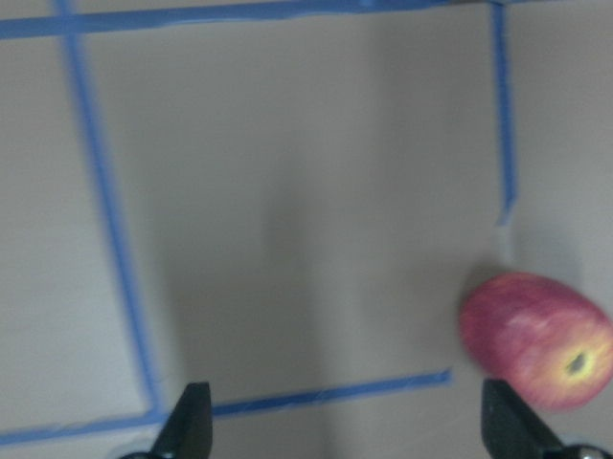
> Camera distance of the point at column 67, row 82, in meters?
Looks like 0.238 meters.
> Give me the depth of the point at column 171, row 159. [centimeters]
24.9 centimeters.
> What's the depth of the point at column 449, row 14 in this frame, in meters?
0.250 meters.
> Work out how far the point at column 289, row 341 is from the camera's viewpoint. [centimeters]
The point at column 289, row 341 sits about 27.0 centimeters away.
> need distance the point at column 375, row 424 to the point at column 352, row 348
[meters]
That's roughly 0.054 meters.
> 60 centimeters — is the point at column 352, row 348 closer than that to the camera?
Yes.
